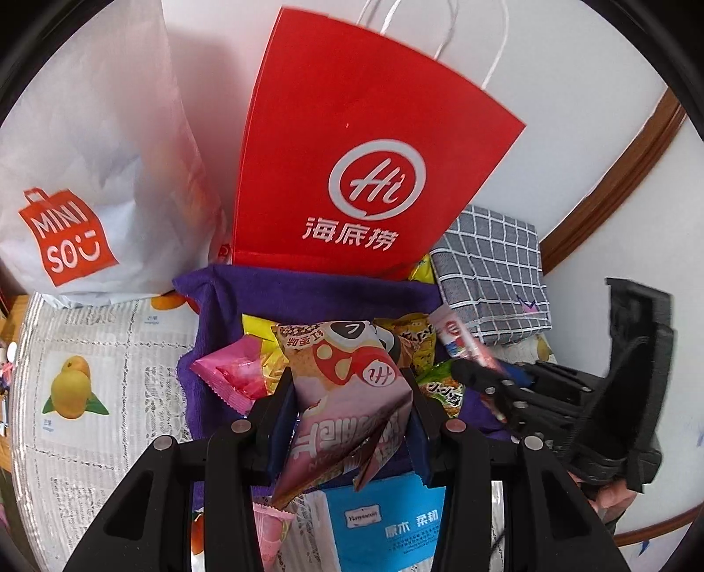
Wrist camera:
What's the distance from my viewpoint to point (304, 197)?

approximately 20.9 centimetres

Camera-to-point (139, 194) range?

approximately 12.8 centimetres

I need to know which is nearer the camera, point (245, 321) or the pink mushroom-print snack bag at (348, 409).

the pink mushroom-print snack bag at (348, 409)

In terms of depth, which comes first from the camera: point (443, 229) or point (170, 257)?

point (170, 257)

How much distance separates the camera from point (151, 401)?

approximately 18.2 centimetres

